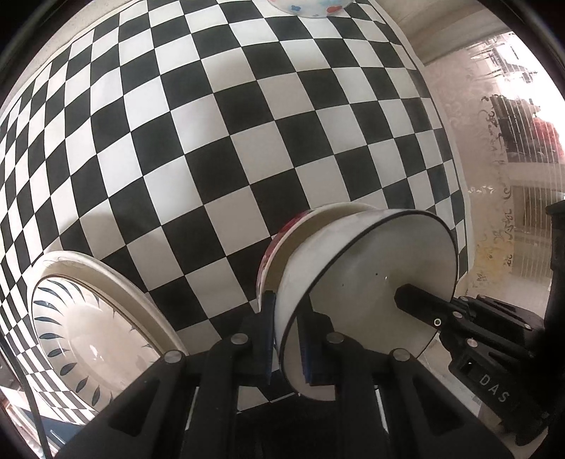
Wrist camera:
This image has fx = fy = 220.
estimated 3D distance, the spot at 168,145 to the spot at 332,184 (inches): 5
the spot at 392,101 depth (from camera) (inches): 7
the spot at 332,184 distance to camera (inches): 7
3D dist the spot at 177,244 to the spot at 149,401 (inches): 5
